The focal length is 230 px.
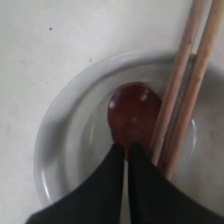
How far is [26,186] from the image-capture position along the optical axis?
0.632 feet

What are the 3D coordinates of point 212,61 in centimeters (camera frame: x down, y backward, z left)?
(-3.8, -16.7, -7.4)

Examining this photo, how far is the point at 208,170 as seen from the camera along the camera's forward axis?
0.543ft

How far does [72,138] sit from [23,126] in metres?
0.045

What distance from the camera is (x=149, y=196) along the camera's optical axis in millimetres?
71

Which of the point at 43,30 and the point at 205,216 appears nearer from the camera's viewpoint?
the point at 205,216

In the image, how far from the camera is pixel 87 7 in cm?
16.4

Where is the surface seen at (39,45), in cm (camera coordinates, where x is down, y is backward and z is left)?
(-4.9, -17.1, 5.3)

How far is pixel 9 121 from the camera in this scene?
7.21 inches

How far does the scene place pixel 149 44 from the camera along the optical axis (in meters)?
0.166

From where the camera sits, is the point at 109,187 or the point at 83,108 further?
the point at 83,108

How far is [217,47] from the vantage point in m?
0.165

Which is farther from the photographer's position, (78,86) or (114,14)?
(114,14)

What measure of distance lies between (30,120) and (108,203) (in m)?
0.132

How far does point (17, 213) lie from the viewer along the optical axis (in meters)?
0.198

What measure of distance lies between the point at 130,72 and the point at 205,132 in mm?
71

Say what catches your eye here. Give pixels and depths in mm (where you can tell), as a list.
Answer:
- bowl (64, 139): 156 mm
- chopsticks (191, 83)
- dark red spoon (135, 111): 150 mm

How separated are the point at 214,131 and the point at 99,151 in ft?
0.277
